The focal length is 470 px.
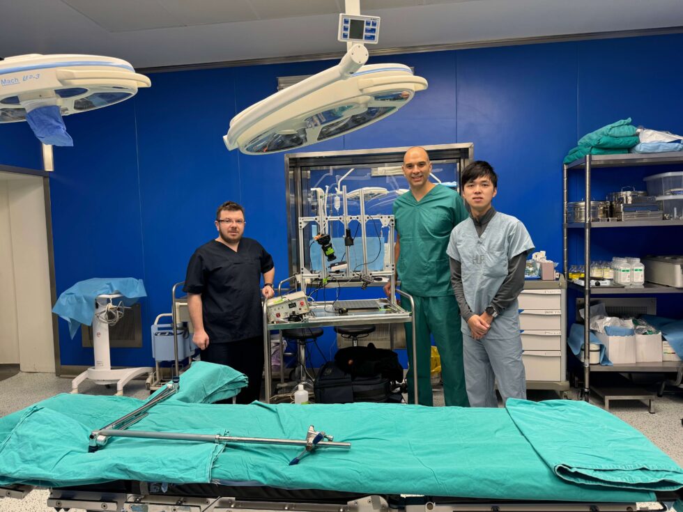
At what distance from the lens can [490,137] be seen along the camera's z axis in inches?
155

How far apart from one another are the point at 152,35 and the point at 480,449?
3.62m

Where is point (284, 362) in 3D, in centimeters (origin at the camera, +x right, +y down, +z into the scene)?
(-50, 94, 412)

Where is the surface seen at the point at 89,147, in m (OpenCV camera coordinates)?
(-2.35, -1.02, 4.36)

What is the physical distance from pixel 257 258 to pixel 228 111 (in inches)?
67.9

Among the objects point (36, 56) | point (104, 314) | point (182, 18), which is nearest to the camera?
point (36, 56)

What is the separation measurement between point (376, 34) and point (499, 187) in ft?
10.1

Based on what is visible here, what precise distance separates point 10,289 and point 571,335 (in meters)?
5.35

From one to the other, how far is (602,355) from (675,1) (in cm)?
256

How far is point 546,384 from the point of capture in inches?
139

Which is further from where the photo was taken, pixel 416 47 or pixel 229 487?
pixel 416 47

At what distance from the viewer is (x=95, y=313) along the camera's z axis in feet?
12.6

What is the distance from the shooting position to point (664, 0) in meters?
3.22

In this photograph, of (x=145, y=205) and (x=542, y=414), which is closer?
(x=542, y=414)

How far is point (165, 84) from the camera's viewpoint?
4215mm

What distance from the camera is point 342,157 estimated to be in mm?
4188

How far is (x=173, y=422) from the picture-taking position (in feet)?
5.74

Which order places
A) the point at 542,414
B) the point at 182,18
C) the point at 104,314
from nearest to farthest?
the point at 542,414 → the point at 182,18 → the point at 104,314

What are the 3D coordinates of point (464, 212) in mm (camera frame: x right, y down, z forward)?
(780, -274, 2957)

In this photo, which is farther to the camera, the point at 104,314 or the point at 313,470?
the point at 104,314

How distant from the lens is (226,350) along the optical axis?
2.99 meters

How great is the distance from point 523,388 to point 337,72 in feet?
6.56

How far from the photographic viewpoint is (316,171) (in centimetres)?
431
